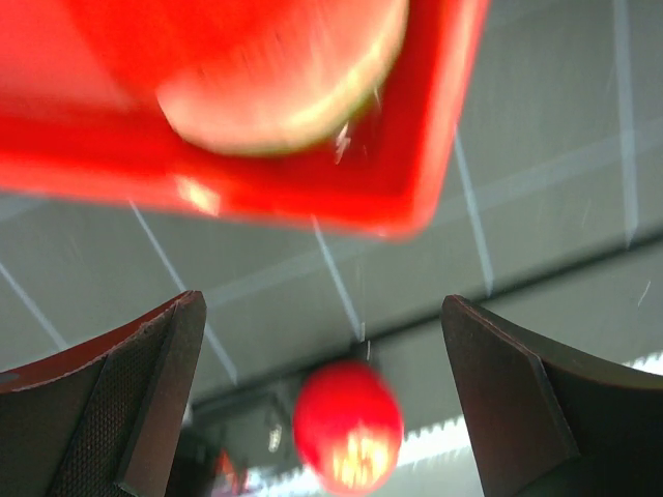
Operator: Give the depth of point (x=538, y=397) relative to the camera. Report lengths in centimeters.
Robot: The depth is 8.2cm.
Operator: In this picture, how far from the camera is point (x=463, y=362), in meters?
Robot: About 0.126m from the camera.
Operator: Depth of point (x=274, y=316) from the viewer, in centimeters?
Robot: Close to 30.0cm.
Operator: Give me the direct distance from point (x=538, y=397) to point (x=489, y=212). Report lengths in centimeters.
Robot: roughly 21.2cm
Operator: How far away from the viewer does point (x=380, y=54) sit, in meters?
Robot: Its depth is about 0.188m.
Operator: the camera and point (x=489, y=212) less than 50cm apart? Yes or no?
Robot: yes
